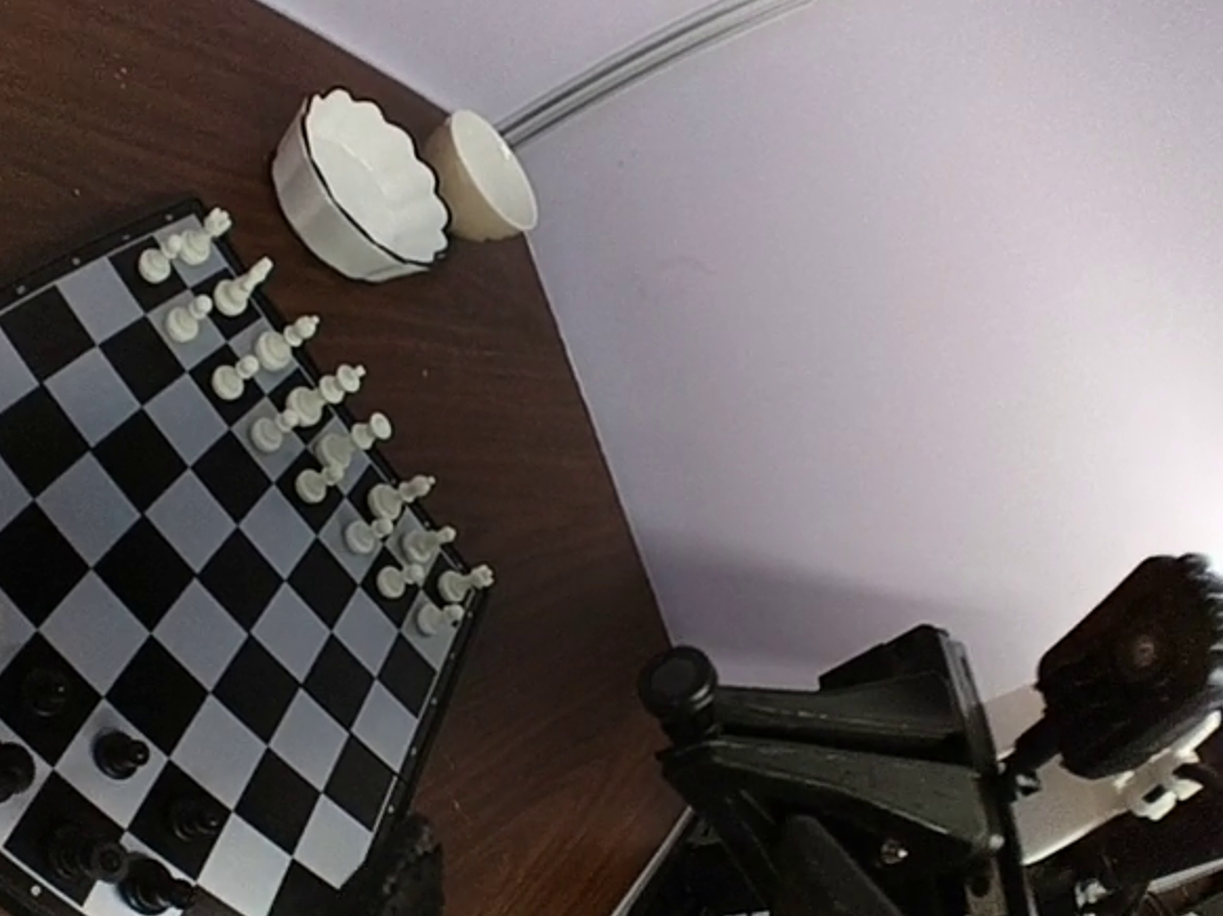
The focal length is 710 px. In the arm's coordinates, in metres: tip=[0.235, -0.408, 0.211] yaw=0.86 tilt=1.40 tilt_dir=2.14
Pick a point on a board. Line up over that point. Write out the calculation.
Board: at (156, 566)
Going straight down, the gripper lands at: (106, 875)
Gap right in the picture ≈ -0.025 m, ignoring height (the point only appears right of the landing spot because of the viewpoint)
Gap up in the picture ≈ 0.110 m
Picture right, in the arm's axes = (cos(yaw), sin(yaw)) = (cos(0.86), sin(0.86)) = (0.652, 0.758)
Picture up, in the arm's axes = (-sin(yaw), cos(yaw)) = (-0.758, 0.652)
Move = gap right * picture right + gap up * picture up = -0.025 * (0.652, 0.758) + 0.110 * (-0.758, 0.652) = (-0.100, 0.053) m
Target = tip + move = (0.235, -0.408) + (-0.100, 0.053) = (0.135, -0.355) m
Distance to move = sqrt((-0.100)^2 + 0.053^2) = 0.113 m
Lined up to begin with (within 0.02 m)? 0.113 >= 0.02, so no
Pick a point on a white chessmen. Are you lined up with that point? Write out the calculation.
White chessmen: at (185, 318)
Going straight down, the gripper lands at: (106, 875)
Gap right in the picture ≈ -0.073 m, ignoring height (the point only appears right of the landing spot because of the viewpoint)
Gap up in the picture ≈ 0.209 m
Picture right, in the arm's axes = (cos(yaw), sin(yaw)) = (cos(0.86), sin(0.86)) = (0.652, 0.758)
Picture up, in the arm's axes = (-sin(yaw), cos(yaw)) = (-0.758, 0.652)
Move = gap right * picture right + gap up * picture up = -0.073 * (0.652, 0.758) + 0.209 * (-0.758, 0.652) = (-0.206, 0.081) m
Target = tip + move = (0.235, -0.408) + (-0.206, 0.081) = (0.029, -0.327) m
Distance to move = sqrt((-0.206)^2 + 0.081^2) = 0.221 m
Lined up (within 0.02 m)? 0.221 >= 0.02, so no
